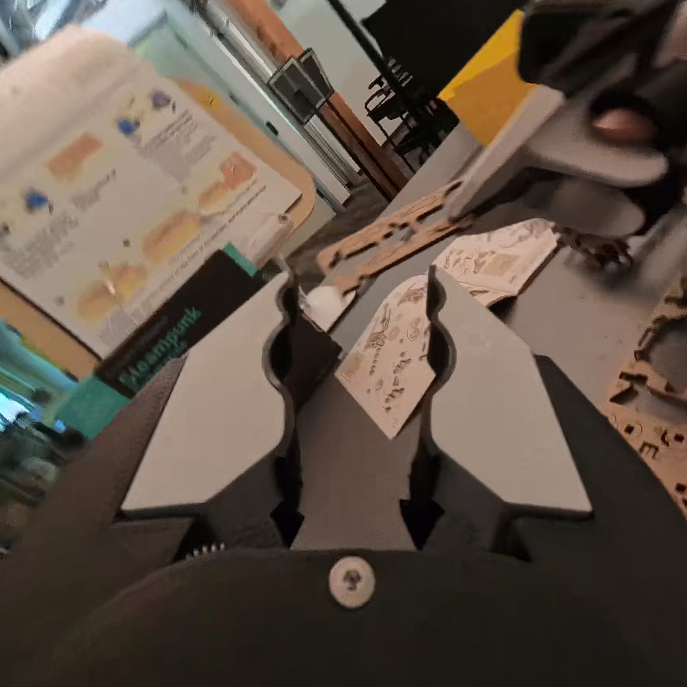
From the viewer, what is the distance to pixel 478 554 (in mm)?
55

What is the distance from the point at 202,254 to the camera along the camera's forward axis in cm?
44.5

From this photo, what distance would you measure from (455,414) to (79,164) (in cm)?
51.6

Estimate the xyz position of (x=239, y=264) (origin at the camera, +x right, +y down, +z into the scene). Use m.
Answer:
(-0.097, -0.079, 0.376)

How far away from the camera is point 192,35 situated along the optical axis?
347.4cm

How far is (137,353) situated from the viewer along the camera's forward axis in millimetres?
347

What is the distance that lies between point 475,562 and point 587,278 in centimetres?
26.9

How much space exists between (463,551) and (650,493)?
0.03 metres

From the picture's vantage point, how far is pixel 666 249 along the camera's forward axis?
0.23 m

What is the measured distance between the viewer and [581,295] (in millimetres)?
257

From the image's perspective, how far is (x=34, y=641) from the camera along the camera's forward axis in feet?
0.18

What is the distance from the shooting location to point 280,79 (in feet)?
7.44

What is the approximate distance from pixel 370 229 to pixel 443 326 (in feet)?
0.30

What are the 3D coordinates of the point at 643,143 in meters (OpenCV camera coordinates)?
(0.115, -0.077, 0.137)

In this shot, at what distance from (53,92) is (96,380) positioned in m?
0.35

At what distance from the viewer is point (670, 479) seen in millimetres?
162

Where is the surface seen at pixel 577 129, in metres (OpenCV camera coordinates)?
(0.094, -0.087, 0.145)
